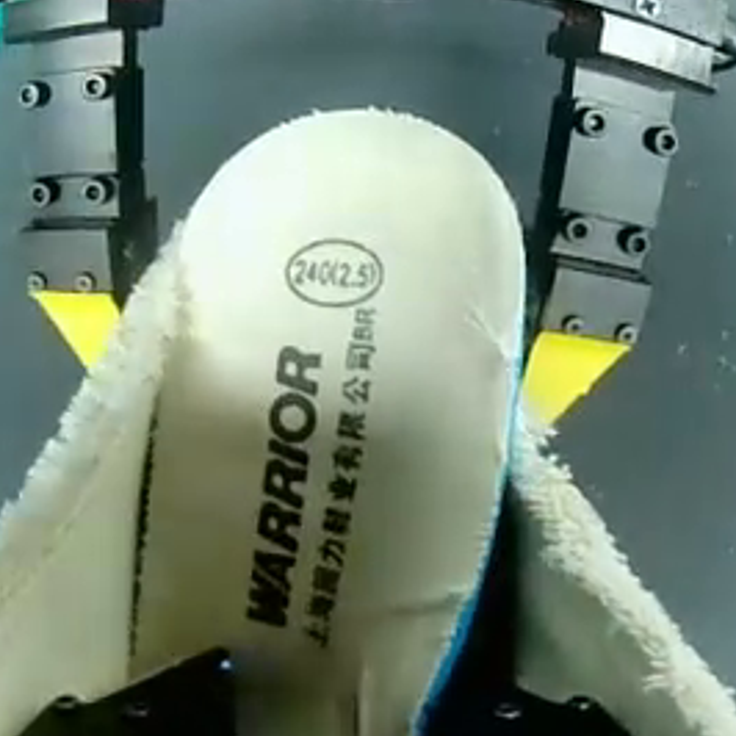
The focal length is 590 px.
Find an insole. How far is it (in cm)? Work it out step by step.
Location: (336, 408)
Opposite edges: (145, 535), (473, 584)
Size in the image = √((473 − 145)² + (584 − 535)²) = 332 px
Actual size ≈ 5.6 cm
Depth = focal length × actual size / size in the image = 590 × 5.6 / 332 = 10.0 cm
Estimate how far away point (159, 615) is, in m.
0.099
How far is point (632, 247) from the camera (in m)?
0.092
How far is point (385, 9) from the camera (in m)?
0.162
